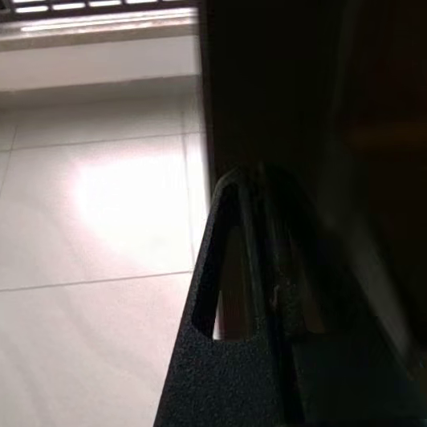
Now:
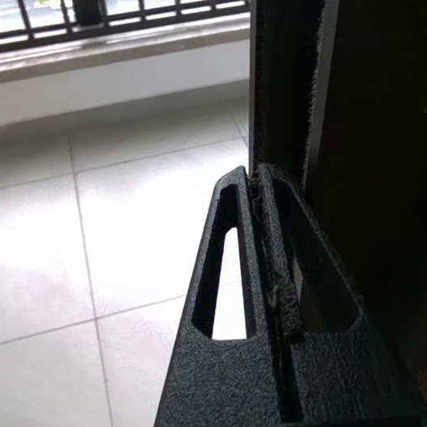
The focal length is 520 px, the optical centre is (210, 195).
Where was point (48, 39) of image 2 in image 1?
[175, 3]
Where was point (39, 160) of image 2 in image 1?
[152, 119]
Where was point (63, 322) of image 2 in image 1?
[164, 270]
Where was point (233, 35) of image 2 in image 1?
hidden
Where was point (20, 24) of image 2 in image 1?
out of view
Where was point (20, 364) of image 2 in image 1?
[123, 302]
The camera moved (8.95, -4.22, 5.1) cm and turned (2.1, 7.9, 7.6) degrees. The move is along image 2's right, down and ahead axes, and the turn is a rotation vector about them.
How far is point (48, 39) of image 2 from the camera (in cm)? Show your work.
Match in image 1: (175, 3)
Lens distortion: small
Corrected for the turn = (175, 3) rotated by (-2.1, -7.9, -7.6) degrees = (79, 31)
Disparity in x = 79 − 48 = 31 px
Pixels from centre = 79 − 210 = -131 px
Depth = (focal length × move right − pixels from centre × move ahead) ÷ disparity = (520 × 8.95 − (-131) × 5.1) ÷ 31 = (4654 − (-668.1)) ÷ 31 = 5322.1 ÷ 31 = 171.7 cm
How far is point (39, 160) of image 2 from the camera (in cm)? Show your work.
Match in image 1: (152, 119)
Lens distortion: small
Corrected for the turn = (152, 119) rotated by (-2.1, -7.9, -7.6) degrees = (70, 150)
Disparity in x = 70 − 39 = 31 px
Pixels from centre = 70 − 210 = -140 px
Depth = (focal length × move right − pixels from centre × move ahead) ÷ disparity = (520 × 8.95 − (-140) × 5.1) ÷ 31 = (4654 − (-714)) ÷ 31 = 5368 ÷ 31 = 173.2 cm
